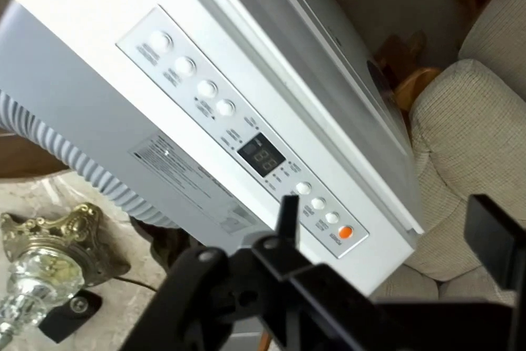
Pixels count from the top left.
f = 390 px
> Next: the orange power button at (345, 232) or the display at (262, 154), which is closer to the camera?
display
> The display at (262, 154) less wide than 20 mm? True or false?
false
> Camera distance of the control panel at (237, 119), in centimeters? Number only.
34.4
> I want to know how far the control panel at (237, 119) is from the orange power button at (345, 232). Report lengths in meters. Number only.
0.175
